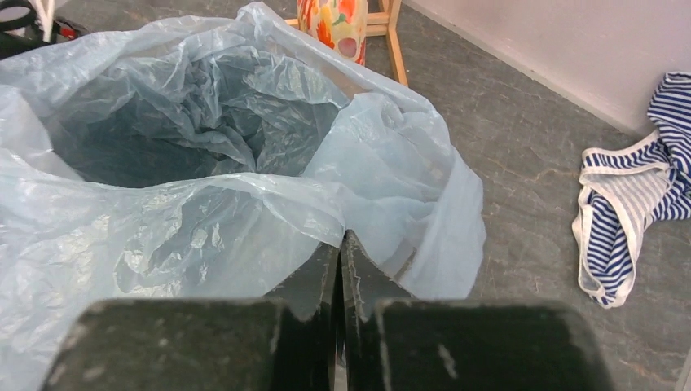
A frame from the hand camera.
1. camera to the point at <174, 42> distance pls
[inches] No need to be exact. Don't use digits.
Ten inches
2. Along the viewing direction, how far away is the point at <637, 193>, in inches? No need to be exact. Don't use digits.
Nineteen inches
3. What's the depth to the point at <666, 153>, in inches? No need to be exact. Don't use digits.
Twenty-one inches
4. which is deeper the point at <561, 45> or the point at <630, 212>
The point at <561, 45>
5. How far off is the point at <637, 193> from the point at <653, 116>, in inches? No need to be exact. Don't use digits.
Five inches
